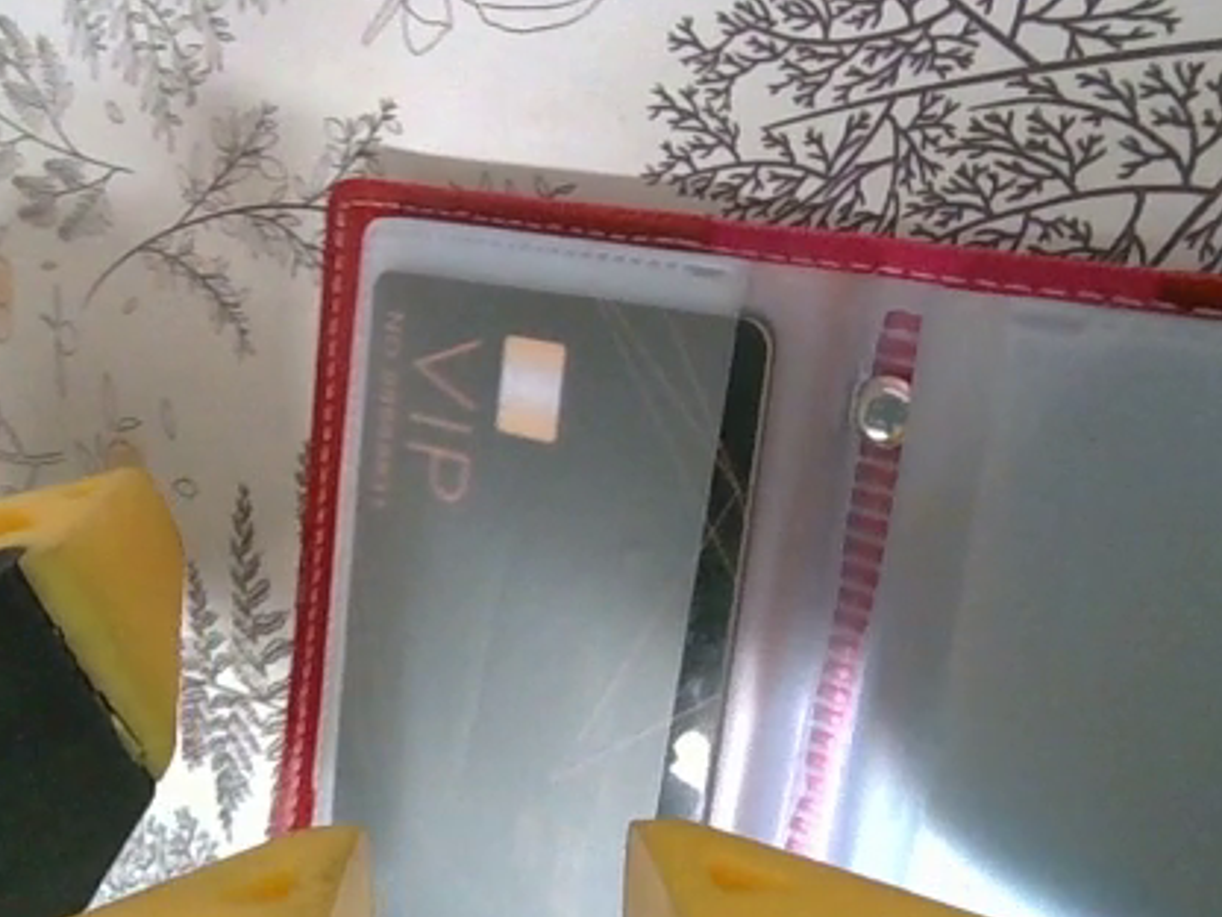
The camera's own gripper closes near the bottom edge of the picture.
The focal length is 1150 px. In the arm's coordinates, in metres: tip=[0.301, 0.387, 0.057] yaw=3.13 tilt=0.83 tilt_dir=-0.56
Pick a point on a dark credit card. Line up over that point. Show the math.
Dark credit card: at (536, 618)
Spot straight below the gripper: (736, 762)
Gap right in the image ≈ -0.026 m
Gap up in the image ≈ 0.012 m
Image right, in the arm's axes = (cos(yaw), sin(yaw)) = (cos(3.13), sin(3.13)) = (-1.000, 0.012)
Image up, in the arm's axes = (-sin(yaw), cos(yaw)) = (-0.012, -1.000)
Move = gap right × image right + gap up × image up = -0.026 × (-1.000, 0.012) + 0.012 × (-0.012, -1.000) = (0.026, -0.012) m
Goal = tip + move = (0.301, 0.387) + (0.026, -0.012) = (0.327, 0.375) m
Length of the move = √(0.026² + (-0.012)²) = 0.029 m
Lined up to begin with (within 0.02 m)? 0.029 ≥ 0.02, so no
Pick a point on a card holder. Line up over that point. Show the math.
Card holder: at (315, 618)
Spot straight below the gripper: (736, 762)
Gap right in the image ≈ -0.068 m
Gap up in the image ≈ 0.006 m
Image right, in the arm's axes = (cos(yaw), sin(yaw)) = (cos(3.13), sin(3.13)) = (-1.000, 0.012)
Image up, in the arm's axes = (-sin(yaw), cos(yaw)) = (-0.012, -1.000)
Move = gap right × image right + gap up × image up = -0.068 × (-1.000, 0.012) + 0.006 × (-0.012, -1.000) = (0.068, -0.007) m
Goal = tip + move = (0.301, 0.387) + (0.068, -0.007) = (0.369, 0.380) m
Length of the move = √(0.068² + (-0.007)²) = 0.068 m
Lined up to begin with (within 0.02 m)? 0.068 ≥ 0.02, so no
